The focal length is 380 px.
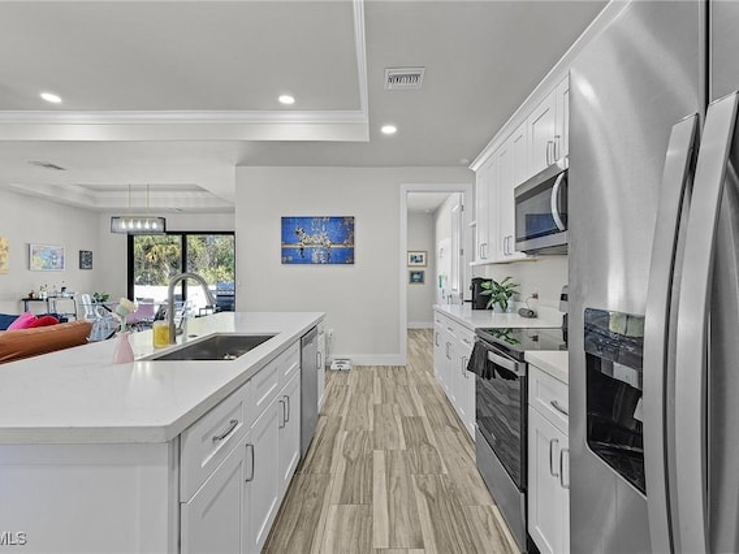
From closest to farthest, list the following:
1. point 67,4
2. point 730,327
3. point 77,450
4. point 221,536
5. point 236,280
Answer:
1. point 730,327
2. point 77,450
3. point 221,536
4. point 67,4
5. point 236,280

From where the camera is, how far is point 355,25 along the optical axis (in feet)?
8.20

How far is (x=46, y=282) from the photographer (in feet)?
23.5

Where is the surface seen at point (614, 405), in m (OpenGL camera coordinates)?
(0.52, -0.27, -0.83)

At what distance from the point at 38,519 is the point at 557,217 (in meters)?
2.08

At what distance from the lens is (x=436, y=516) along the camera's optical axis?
6.34 feet

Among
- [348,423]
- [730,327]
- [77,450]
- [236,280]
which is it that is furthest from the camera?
[236,280]

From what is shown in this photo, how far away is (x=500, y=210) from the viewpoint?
3363 mm

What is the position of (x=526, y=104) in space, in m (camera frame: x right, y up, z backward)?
(1.19, 1.32, -2.97)

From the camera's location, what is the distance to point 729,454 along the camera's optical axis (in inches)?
21.5

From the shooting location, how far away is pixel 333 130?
154 inches

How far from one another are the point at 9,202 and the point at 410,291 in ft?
26.8

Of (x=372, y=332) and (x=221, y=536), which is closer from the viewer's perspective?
(x=221, y=536)

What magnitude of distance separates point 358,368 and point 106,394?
4.18m

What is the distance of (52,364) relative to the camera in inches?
52.4

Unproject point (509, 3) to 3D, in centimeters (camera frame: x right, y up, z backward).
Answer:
(75, 147, -208)

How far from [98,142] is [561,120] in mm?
4423

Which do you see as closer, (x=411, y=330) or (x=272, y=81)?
(x=272, y=81)

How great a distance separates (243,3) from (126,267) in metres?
8.15

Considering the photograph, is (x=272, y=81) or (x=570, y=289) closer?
(x=570, y=289)

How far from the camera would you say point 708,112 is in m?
0.58

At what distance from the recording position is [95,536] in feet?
2.71

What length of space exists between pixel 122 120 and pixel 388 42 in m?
2.99
